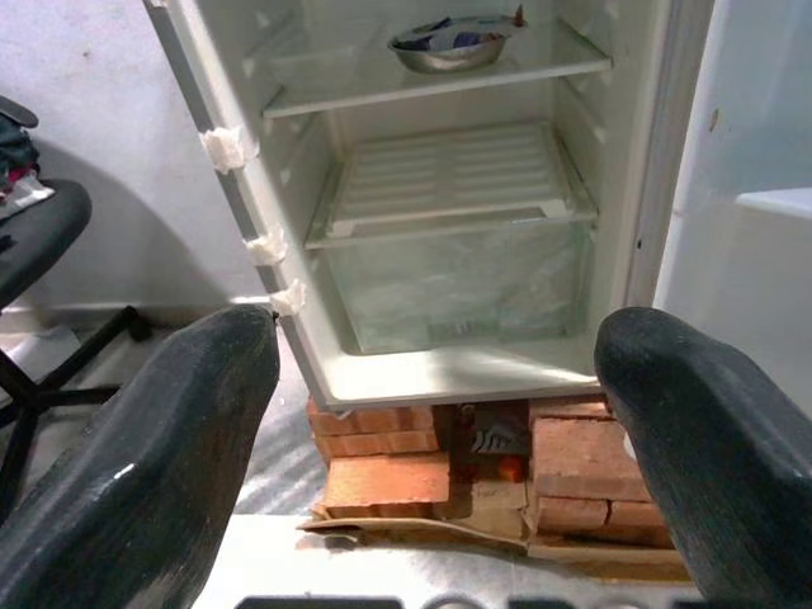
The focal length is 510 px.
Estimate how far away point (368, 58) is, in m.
0.580
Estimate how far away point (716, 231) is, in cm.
40.7
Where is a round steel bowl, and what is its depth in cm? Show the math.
Pixel: (449, 45)
Endpoints: (397, 55), (497, 55)
Span in the image = 497 − 397 = 100 px
Real span ≈ 11.6 cm
Depth = focal length × real span / span in the image = 510 × 11.6 / 100 = 59.2 cm
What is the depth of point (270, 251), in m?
0.600
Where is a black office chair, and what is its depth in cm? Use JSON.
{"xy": [37, 241], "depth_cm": 88.1}
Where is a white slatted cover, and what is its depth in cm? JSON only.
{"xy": [444, 176], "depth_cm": 74.0}
